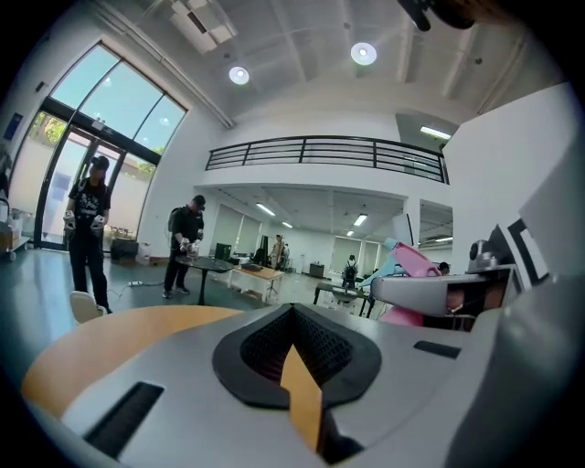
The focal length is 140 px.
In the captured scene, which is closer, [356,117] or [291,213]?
[356,117]

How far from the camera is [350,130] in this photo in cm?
240.5

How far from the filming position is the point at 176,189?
9.315ft

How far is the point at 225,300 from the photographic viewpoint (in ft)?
7.116

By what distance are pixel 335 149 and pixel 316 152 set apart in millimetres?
390

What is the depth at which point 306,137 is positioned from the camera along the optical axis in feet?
8.376

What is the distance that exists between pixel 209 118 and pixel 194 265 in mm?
4450

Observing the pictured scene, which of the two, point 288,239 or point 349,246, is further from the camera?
point 288,239

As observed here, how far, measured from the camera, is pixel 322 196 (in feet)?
10.367

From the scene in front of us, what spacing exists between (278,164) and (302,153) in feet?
1.881

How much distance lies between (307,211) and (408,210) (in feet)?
10.113

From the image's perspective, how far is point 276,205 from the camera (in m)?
4.441

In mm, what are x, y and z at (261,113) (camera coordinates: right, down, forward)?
(-876, -3547, 3148)

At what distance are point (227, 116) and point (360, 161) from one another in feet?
13.373

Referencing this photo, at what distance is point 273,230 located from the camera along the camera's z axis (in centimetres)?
728.2

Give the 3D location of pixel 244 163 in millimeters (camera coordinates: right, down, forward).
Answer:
(-1141, -1764, 2971)

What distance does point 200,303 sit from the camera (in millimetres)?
1603

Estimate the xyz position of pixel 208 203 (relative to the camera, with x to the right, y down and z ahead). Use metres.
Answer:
(-2.577, -1.040, 3.831)

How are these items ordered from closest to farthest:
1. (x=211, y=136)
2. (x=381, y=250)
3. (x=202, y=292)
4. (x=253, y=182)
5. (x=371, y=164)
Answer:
1. (x=202, y=292)
2. (x=371, y=164)
3. (x=253, y=182)
4. (x=211, y=136)
5. (x=381, y=250)

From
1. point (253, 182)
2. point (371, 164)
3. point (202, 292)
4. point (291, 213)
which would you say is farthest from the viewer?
point (291, 213)

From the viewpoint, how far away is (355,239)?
20.335ft

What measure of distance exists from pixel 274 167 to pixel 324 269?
5103 mm

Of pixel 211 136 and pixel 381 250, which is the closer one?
pixel 211 136
